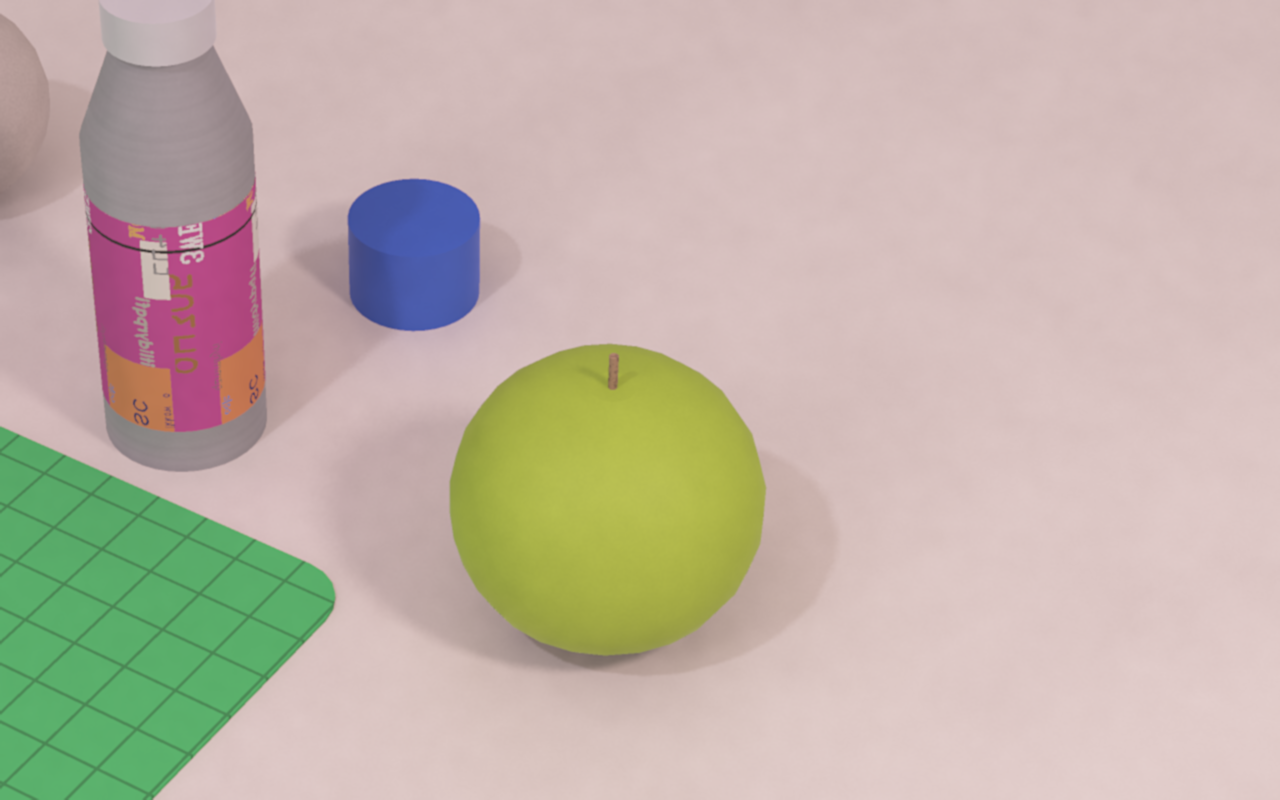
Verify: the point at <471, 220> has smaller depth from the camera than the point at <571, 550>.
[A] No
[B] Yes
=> A
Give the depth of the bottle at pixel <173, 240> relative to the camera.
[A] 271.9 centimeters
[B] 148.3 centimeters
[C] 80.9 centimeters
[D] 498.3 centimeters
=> C
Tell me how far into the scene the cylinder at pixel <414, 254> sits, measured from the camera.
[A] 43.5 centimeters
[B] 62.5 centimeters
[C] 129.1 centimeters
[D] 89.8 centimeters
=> D
